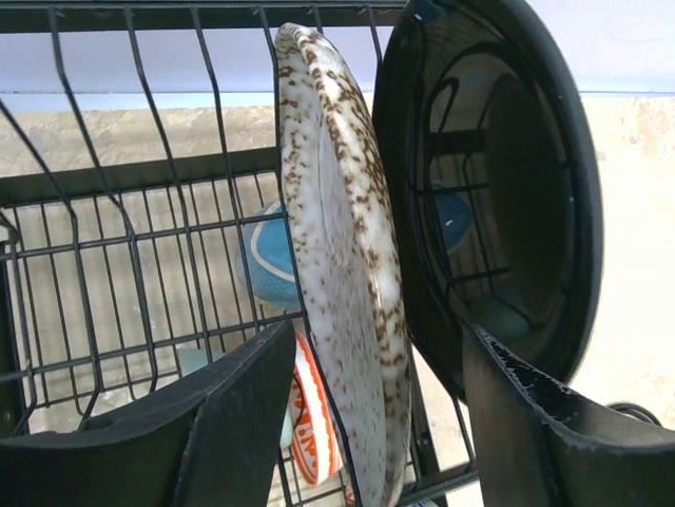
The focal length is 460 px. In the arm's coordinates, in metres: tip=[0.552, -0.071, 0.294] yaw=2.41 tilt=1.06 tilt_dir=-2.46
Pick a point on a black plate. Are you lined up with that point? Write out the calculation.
Black plate: at (485, 118)
Where the gripper would land if it went straight down: (377, 330)
Gap right in the picture: about 0.024 m
Gap up in the picture: about 0.062 m
Picture right, in the arm's axes = (cos(yaw), sin(yaw)) = (cos(2.41), sin(2.41)) = (-0.744, 0.668)
Picture up, in the arm's axes = (-sin(yaw), cos(yaw)) = (-0.668, -0.744)
Move = gap right * picture right + gap up * picture up = 0.024 * (-0.744, 0.668) + 0.062 * (-0.668, -0.744) = (-0.059, -0.030) m
Goal = tip + move = (0.552, -0.071) + (-0.059, -0.030) = (0.493, -0.101) m
Length of the move = sqrt((-0.059)^2 + (-0.030)^2) = 0.066 m
Lined up (within 0.02 m)? 0.066 >= 0.02, so no
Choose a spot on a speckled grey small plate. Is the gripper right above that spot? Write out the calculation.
Speckled grey small plate: at (346, 150)
Where the gripper would land if it went straight down: (377, 330)
Gap right in the picture: about -0.017 m
Gap up in the picture: about 0.046 m
Picture right, in the arm's axes = (cos(yaw), sin(yaw)) = (cos(2.41), sin(2.41)) = (-0.744, 0.668)
Picture up, in the arm's axes = (-sin(yaw), cos(yaw)) = (-0.668, -0.744)
Move = gap right * picture right + gap up * picture up = -0.017 * (-0.744, 0.668) + 0.046 * (-0.668, -0.744) = (-0.018, -0.046) m
Goal = tip + move = (0.552, -0.071) + (-0.018, -0.046) = (0.534, -0.117) m
Length of the move = sqrt((-0.018)^2 + (-0.046)^2) = 0.049 m
Lined up (within 0.02 m)? 0.049 >= 0.02, so no
